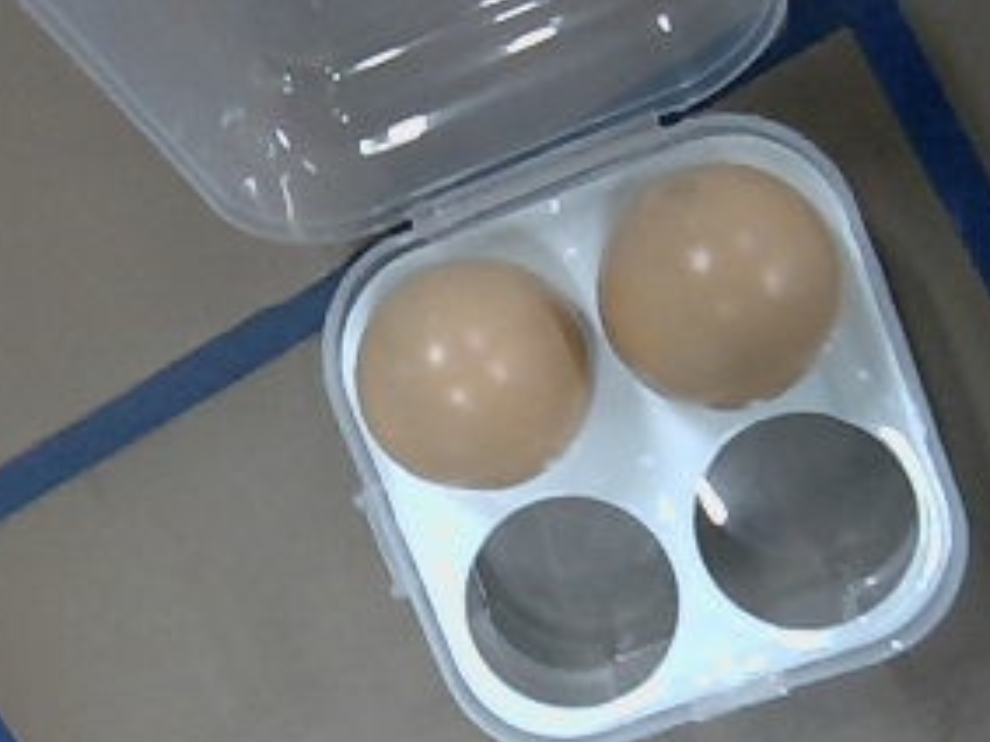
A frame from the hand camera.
[request] In a smallest-to-largest lineup, would putting the smooth brown egg at column 474, row 376 before the egg tray at column 704, row 561 be a mistake?
(A) yes
(B) no
[reply] B
[request] From a fixed spot the same distance from both, which of the egg tray at column 704, row 561 or the smooth brown egg at column 474, row 376 would need less zoom to fill the frame?
(A) the smooth brown egg
(B) the egg tray
[reply] B
